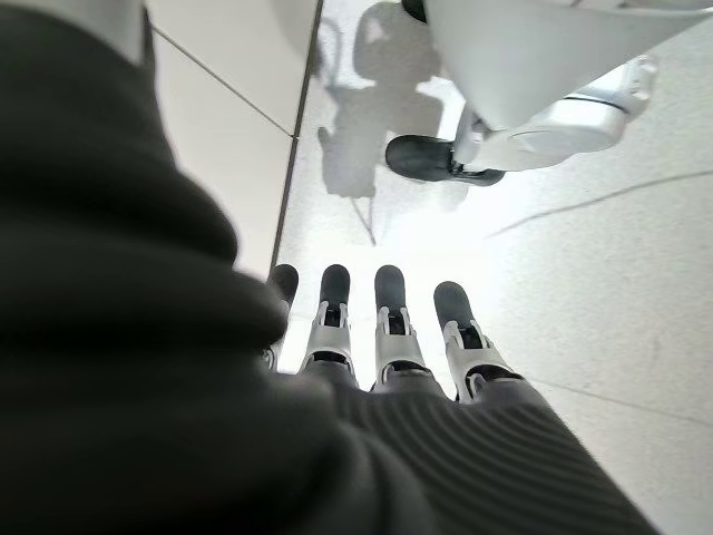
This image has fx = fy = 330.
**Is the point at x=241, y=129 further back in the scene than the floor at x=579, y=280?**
No

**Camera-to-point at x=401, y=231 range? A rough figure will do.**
539mm

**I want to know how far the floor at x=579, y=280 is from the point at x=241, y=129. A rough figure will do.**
518mm

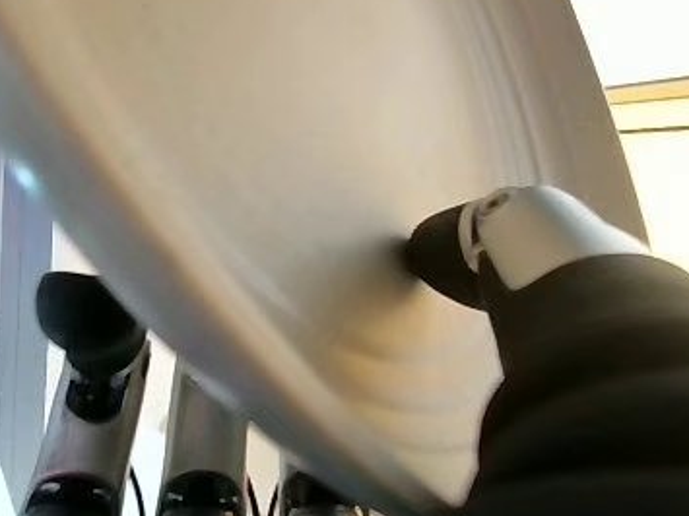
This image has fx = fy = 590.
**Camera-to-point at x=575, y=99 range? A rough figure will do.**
170mm

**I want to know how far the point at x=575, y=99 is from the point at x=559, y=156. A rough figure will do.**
16mm

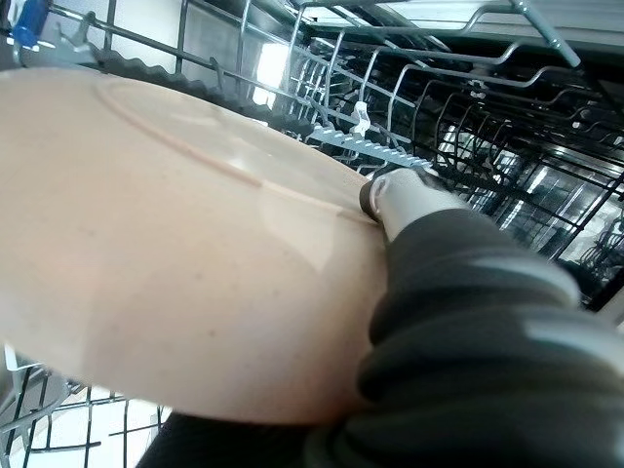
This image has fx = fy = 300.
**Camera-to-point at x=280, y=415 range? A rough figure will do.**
60mm

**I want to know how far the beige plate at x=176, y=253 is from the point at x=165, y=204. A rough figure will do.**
12mm

